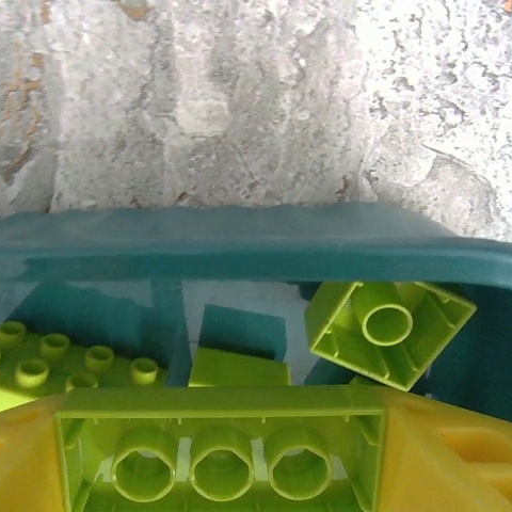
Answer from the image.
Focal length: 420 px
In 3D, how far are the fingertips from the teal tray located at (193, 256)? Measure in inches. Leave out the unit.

2

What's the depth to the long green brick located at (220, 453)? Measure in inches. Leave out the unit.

3

